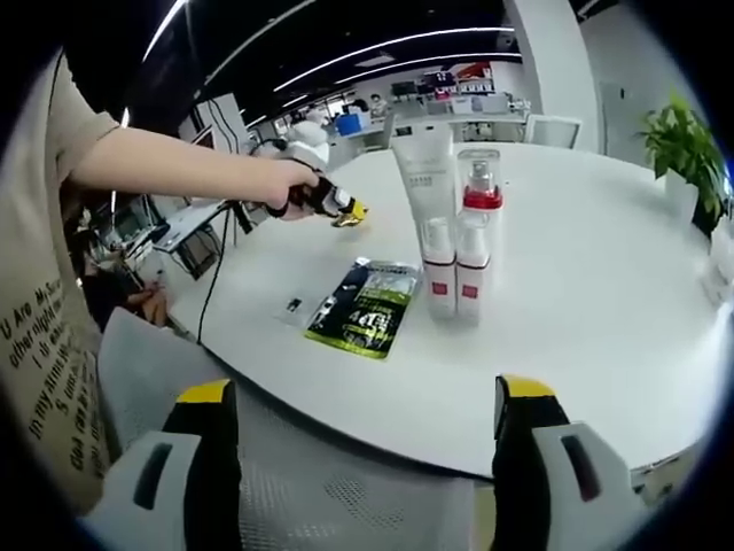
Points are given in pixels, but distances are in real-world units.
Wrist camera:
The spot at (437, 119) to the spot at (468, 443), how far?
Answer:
About 292.6 cm
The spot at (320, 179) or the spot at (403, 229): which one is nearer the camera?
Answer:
The spot at (320, 179)
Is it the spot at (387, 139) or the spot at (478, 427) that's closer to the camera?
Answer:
The spot at (478, 427)
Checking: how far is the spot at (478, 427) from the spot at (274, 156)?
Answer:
About 41.9 cm
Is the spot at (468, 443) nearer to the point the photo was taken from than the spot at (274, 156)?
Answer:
Yes
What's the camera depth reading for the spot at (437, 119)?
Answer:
About 224.2 cm
